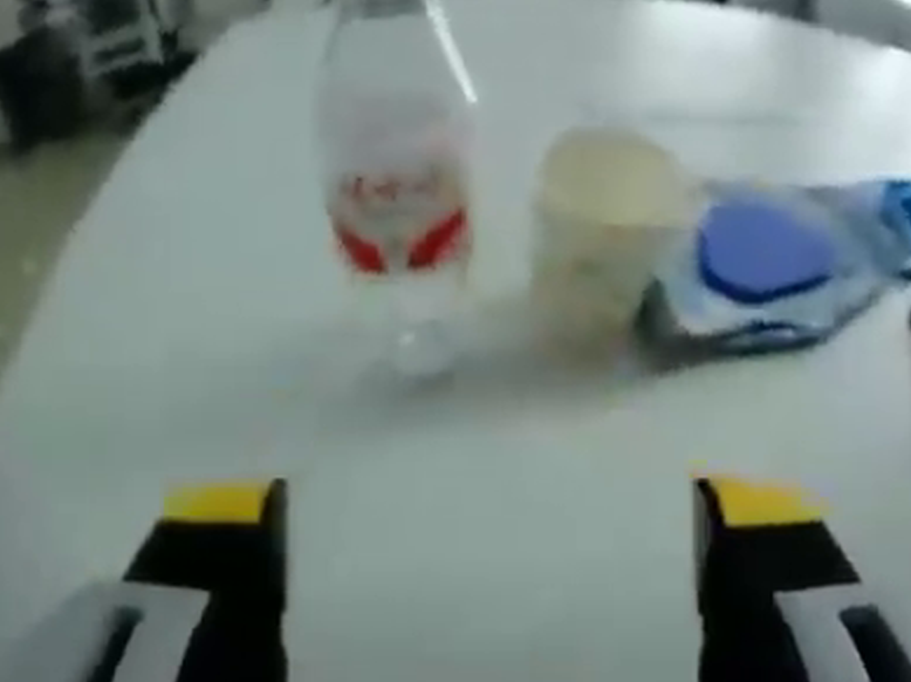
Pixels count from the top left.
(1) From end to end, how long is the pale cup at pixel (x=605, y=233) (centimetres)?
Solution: approximately 9.2 centimetres
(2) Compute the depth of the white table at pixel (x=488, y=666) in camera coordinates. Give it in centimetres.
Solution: approximately 12.7 centimetres
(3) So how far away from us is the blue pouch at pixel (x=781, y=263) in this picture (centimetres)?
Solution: approximately 25.3 centimetres
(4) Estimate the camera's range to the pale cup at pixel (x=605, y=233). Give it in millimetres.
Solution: approximately 176 millimetres
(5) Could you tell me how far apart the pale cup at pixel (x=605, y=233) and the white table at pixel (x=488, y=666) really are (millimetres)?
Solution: approximately 158 millimetres
